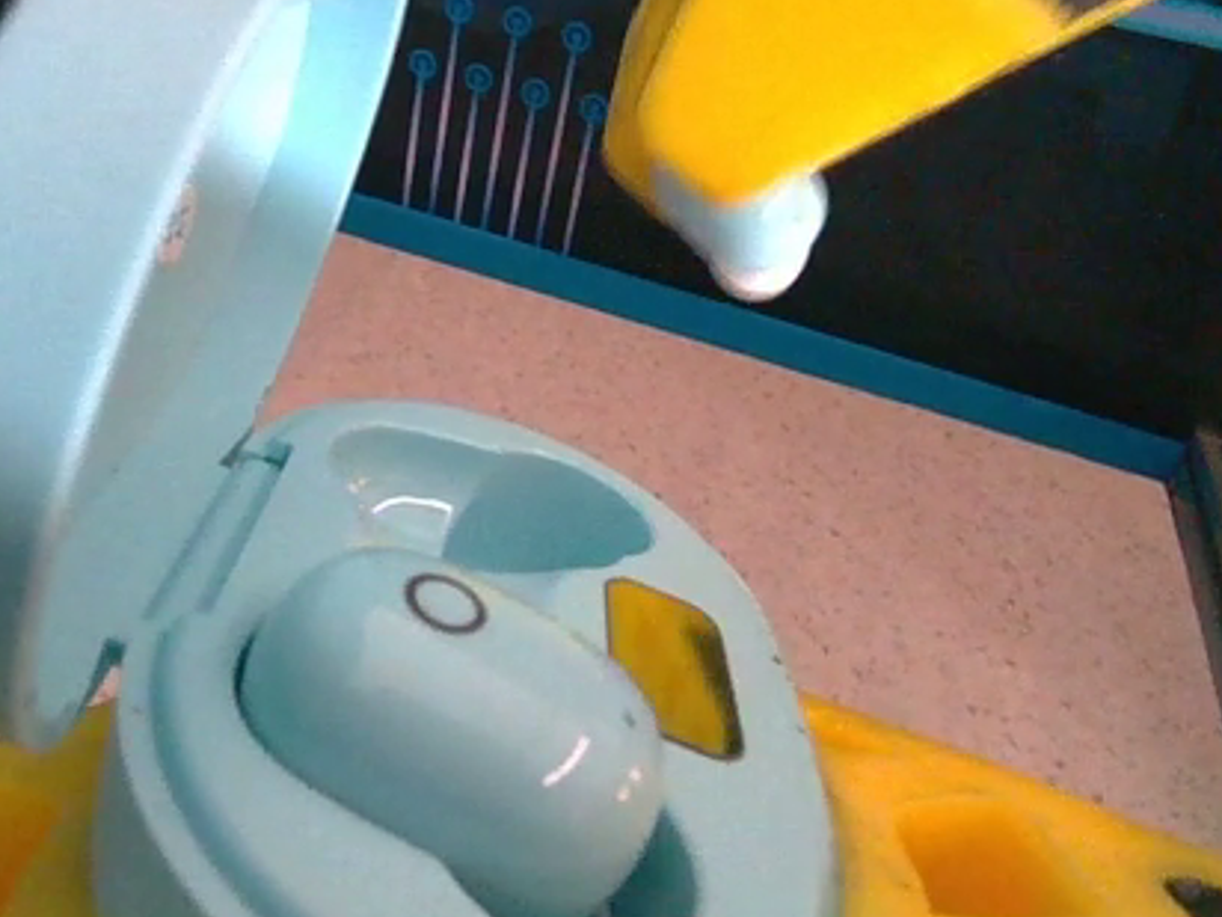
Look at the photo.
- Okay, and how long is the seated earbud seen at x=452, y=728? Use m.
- 0.020 metres
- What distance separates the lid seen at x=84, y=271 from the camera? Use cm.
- 4.6 centimetres
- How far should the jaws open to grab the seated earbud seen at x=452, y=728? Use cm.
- 1.3 centimetres
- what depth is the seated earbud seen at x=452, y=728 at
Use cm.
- 5.1 centimetres
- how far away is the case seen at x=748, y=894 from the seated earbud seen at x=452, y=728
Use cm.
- 1.7 centimetres
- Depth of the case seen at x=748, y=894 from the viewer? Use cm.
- 5.4 centimetres
